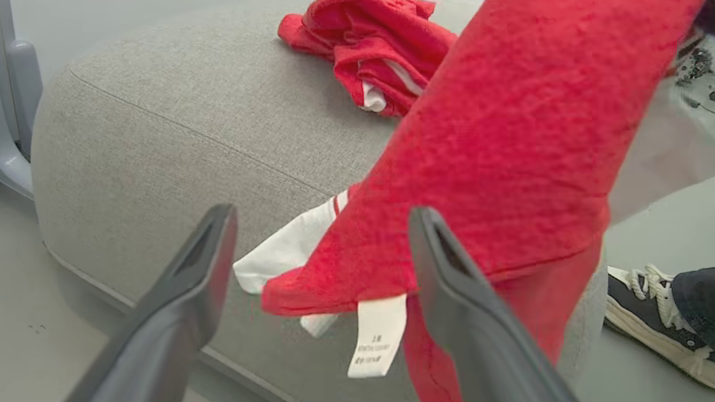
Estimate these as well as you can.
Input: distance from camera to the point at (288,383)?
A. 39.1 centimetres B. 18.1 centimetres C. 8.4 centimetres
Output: A
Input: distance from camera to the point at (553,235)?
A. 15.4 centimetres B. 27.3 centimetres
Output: A
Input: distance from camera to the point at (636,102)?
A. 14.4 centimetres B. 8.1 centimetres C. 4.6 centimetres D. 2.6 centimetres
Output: A
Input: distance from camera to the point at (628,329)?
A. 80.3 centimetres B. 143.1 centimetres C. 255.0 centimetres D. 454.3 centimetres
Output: A
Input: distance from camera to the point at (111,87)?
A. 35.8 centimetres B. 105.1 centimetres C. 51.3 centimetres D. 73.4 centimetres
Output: A
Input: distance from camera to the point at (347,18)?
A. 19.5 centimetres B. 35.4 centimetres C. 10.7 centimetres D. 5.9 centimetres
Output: B
